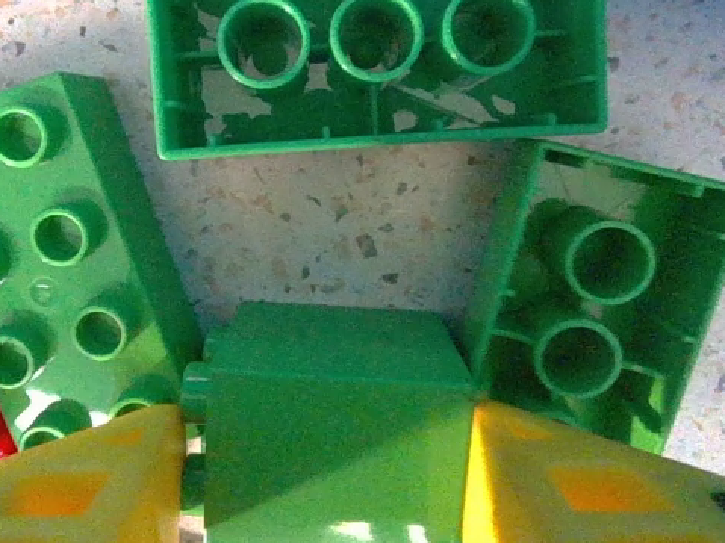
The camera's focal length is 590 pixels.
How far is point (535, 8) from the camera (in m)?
0.097
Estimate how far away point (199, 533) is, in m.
0.123
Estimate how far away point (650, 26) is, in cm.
10.5
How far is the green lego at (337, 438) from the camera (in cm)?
8.5
